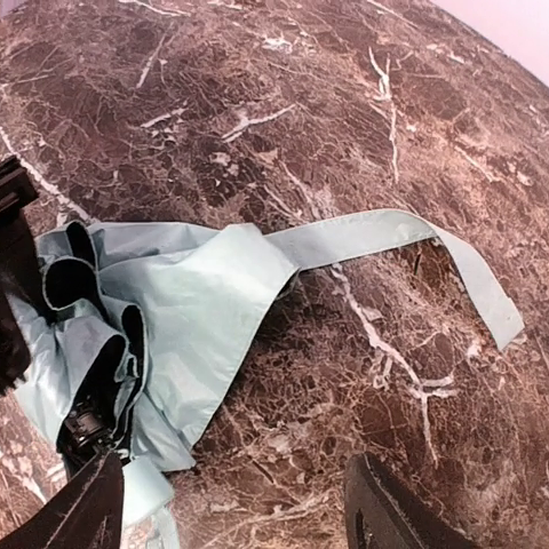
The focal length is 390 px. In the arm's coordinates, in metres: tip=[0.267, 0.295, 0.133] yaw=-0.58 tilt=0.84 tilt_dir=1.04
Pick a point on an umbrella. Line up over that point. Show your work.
Umbrella: pixel (164, 309)
Going straight down, the gripper lands at: (249, 450)
Error right in the picture ≈ -0.041 m
Error up in the picture ≈ 0.071 m
Picture right, in the arm's axes = (cos(yaw), sin(yaw)) = (cos(-0.58), sin(-0.58)) = (0.836, -0.548)
Picture up, in the arm's axes = (-sin(yaw), cos(yaw)) = (0.548, 0.836)
Move = error right · picture right + error up · picture up = -0.041 · (0.836, -0.548) + 0.071 · (0.548, 0.836) = (0.005, 0.082) m
Target = tip + move = (0.267, 0.295) + (0.005, 0.082) = (0.272, 0.377) m
Distance to move = √(0.005² + 0.082²) = 0.082 m
Lined up before moving (within 0.02 m)? 0.082 ≥ 0.02, so no
